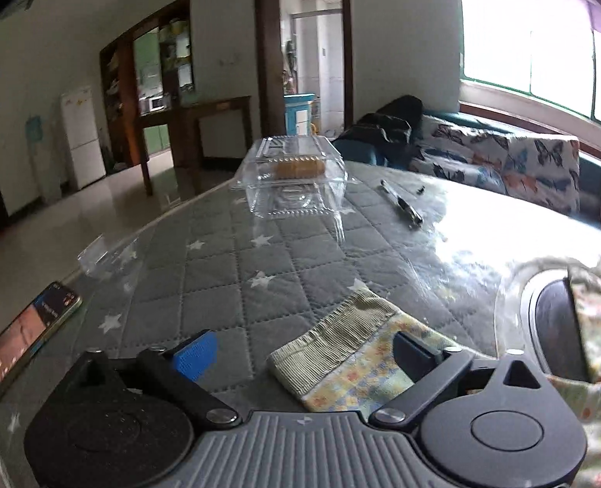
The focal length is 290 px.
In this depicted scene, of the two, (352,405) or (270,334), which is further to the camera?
(270,334)

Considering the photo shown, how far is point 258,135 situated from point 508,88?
7.760 feet

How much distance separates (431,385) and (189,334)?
185 millimetres

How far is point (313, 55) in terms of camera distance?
3577 mm

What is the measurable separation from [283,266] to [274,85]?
2.498 metres

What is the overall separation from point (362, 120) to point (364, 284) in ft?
4.665

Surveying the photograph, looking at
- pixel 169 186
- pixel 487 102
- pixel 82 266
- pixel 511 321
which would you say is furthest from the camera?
pixel 169 186

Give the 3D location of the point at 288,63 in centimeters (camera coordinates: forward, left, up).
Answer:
(342.1, 17.5, 250.4)

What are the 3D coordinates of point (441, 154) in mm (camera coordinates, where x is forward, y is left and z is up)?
(1536, -841, 554)

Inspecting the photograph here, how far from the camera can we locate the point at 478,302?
21.7 centimetres

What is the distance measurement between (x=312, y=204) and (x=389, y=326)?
215 mm

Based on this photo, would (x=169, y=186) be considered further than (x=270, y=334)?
Yes

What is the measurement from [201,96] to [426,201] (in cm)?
285.6

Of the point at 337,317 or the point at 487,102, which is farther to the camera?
the point at 487,102

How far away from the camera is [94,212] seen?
93.37 inches

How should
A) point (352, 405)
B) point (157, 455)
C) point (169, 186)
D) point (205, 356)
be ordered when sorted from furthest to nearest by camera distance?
point (169, 186), point (352, 405), point (205, 356), point (157, 455)

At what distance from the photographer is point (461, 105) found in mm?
1735

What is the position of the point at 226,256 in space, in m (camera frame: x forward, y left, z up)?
(0.293, 0.077, -0.013)

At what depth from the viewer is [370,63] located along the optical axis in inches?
68.39

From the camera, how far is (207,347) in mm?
119

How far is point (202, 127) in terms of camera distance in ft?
8.788

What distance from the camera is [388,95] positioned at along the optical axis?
70.29 inches

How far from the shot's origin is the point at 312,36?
3.387 m
